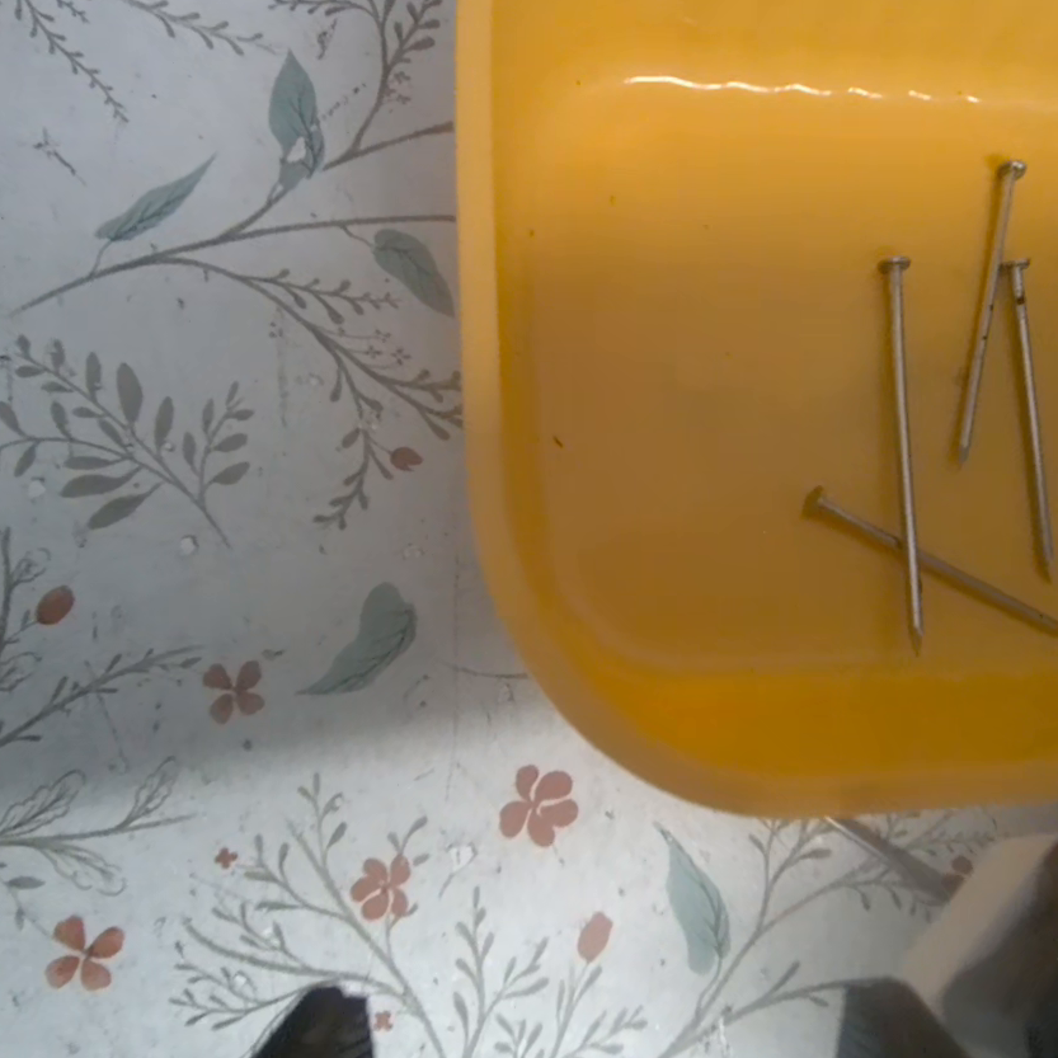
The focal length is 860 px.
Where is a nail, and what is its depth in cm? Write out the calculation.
Location: (1006, 177)
Edges: (955, 450), (1013, 160)
Size in the image = √((1013 - 955)² + (450 - 160)²) = 296 px
Physical size ≈ 7.2 cm
Depth = focal length × physical size / size in the image = 860 × 7.2 / 296 = 20.9 cm
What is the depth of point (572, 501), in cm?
19.0
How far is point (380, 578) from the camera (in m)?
0.18
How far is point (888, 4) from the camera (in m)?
0.20
